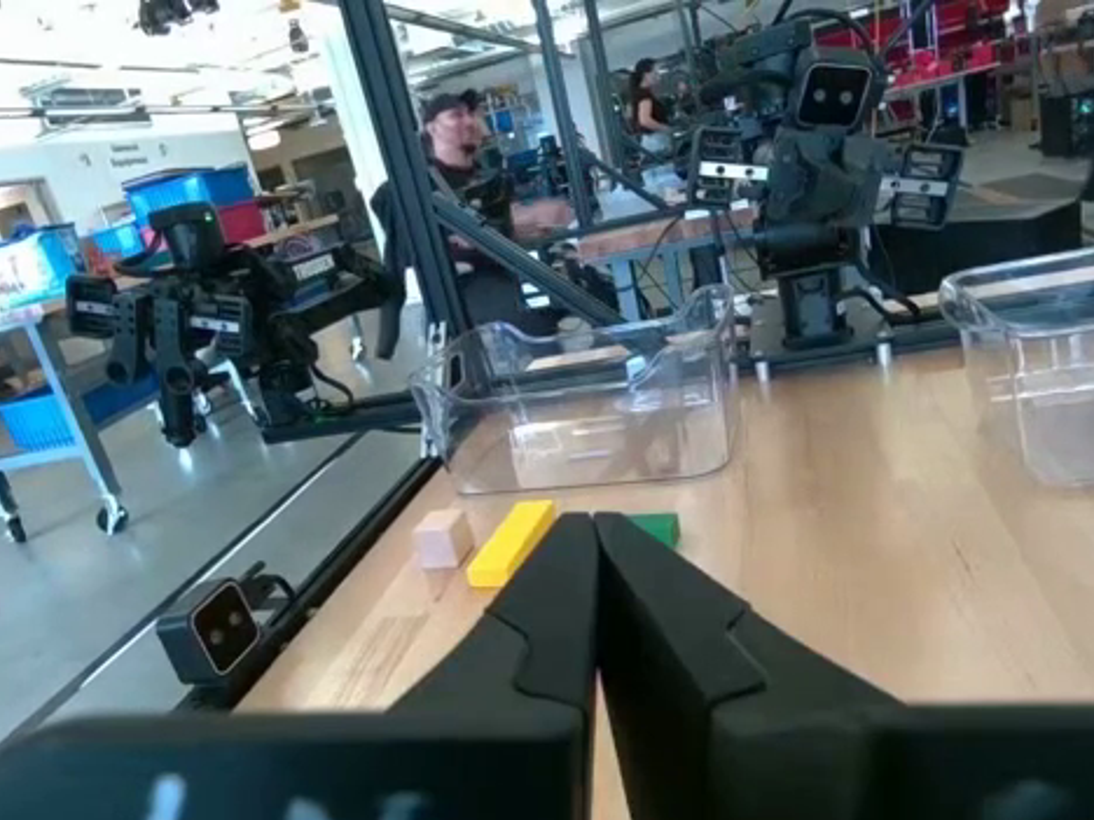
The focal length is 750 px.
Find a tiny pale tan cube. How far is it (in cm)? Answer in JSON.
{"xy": [442, 536], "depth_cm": 50.1}
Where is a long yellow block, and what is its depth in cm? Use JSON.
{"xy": [524, 526], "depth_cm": 50.4}
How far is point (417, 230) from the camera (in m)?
0.752
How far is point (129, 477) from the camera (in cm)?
367.2
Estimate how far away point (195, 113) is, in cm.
465.2
